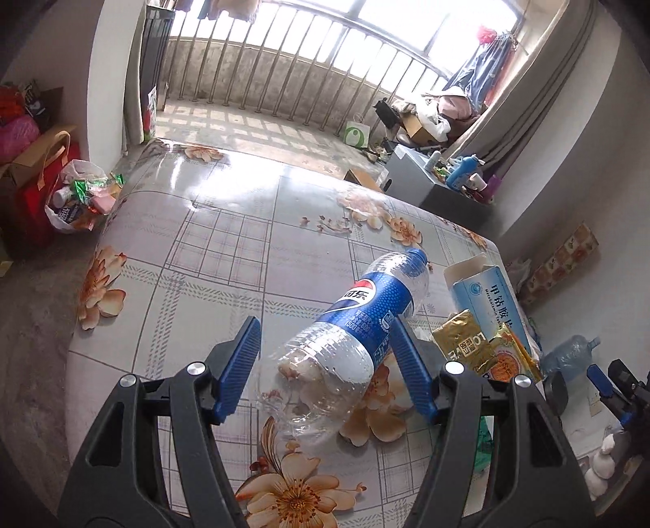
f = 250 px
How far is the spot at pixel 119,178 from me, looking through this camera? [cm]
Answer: ~72.9 centimetres
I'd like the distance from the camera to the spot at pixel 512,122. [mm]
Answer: ~999 millimetres
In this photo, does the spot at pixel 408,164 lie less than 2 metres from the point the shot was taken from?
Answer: Yes
